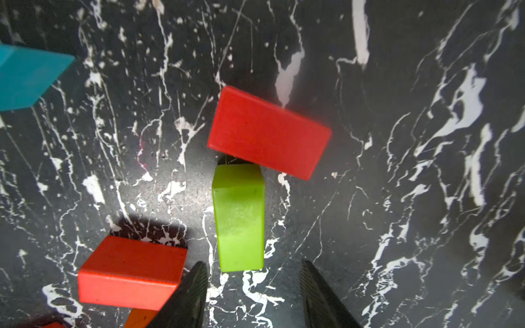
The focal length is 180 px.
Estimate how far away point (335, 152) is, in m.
0.13
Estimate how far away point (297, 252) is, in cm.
16.3
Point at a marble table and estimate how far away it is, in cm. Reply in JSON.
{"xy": [397, 199], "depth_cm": 15.1}
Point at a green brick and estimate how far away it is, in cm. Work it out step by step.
Location: (240, 219)
Edge pixels: (214, 213), (264, 213)
Size in pixels = 264 - 214 = 50 px
Physical size ≈ 2.9 cm
Distance = focal length · physical size / size in pixels = 180 · 2.9 / 50 = 10.4 cm
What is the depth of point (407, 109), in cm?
12.3
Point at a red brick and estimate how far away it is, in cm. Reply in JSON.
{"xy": [268, 134], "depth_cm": 9.1}
